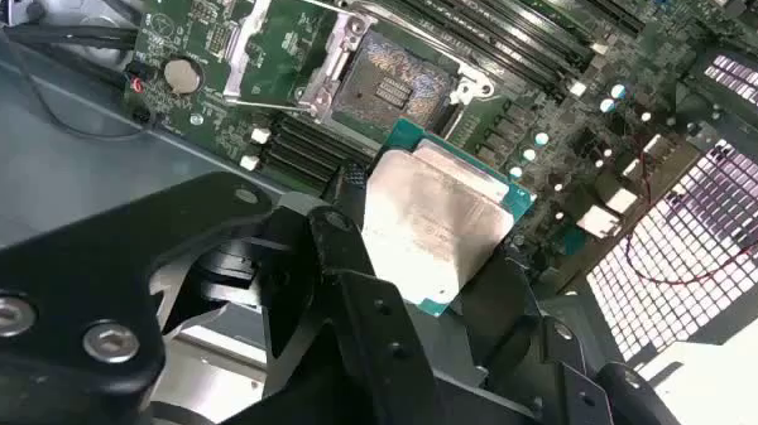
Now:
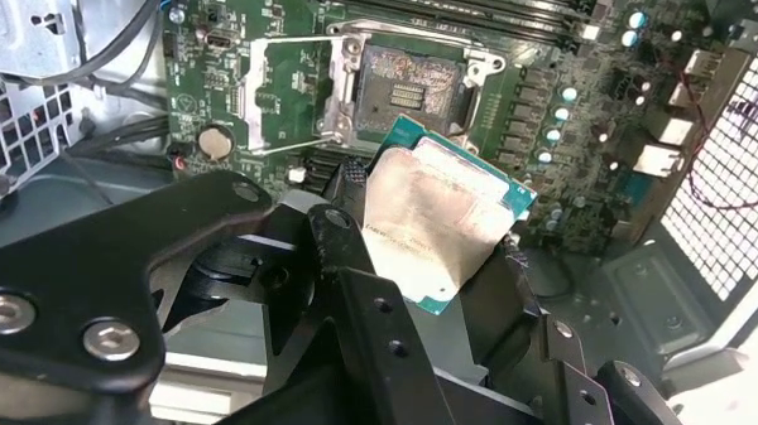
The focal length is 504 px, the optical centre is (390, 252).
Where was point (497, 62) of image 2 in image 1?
[486, 87]
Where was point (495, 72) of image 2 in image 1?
[482, 96]
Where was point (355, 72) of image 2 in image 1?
[350, 52]
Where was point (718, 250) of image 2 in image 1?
[632, 315]
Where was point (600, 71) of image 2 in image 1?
[573, 126]
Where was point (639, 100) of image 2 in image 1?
[599, 163]
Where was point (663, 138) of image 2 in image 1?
[610, 203]
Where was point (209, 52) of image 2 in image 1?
out of view
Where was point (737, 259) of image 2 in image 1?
[647, 327]
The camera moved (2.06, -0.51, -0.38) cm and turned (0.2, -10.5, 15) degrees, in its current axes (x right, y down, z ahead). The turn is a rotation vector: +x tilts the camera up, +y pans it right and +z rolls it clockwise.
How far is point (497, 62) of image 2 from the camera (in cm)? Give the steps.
In image 1: (486, 87)
Lens distortion: small
Corrected for the turn = (486, 87) rotated by (-0.2, 10.5, -15) degrees = (536, 49)
Parallax in x = 536 - 497 = 39 px
Pixels from centre = 536 - 390 = 146 px
Depth = (focal length * move right - pixels from centre * move ahead) / parallax = (504 * 2.06 - 146 * (-0.38)) / 39 = (1038.24 - (-55.48)) / 39 = 1093.72 / 39 = 28.0 cm
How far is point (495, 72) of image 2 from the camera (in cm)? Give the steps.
In image 1: (482, 96)
Lens distortion: small
Corrected for the turn = (482, 96) rotated by (-0.2, 10.5, -15) degrees = (534, 59)
Parallax in x = 534 - 495 = 39 px
Pixels from centre = 534 - 390 = 144 px
Depth = (focal length * move right - pixels from centre * move ahead) / parallax = (504 * 2.06 - 144 * (-0.38)) / 39 = (1038.24 - (-54.72)) / 39 = 1092.96 / 39 = 28.0 cm
